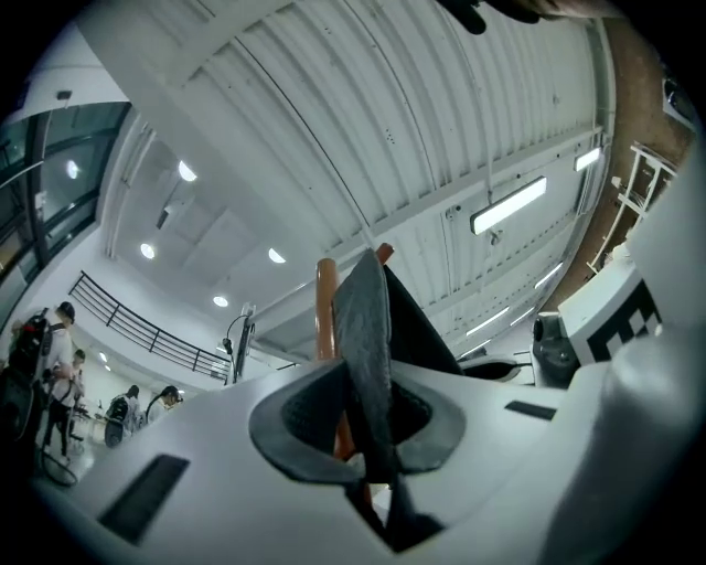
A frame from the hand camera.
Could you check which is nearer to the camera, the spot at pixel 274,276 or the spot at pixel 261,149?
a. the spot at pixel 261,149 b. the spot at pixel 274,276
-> a
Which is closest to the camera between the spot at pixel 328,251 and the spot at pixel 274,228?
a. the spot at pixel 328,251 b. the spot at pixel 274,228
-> b
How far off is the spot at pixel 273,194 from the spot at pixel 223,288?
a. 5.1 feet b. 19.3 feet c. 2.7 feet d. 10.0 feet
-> a
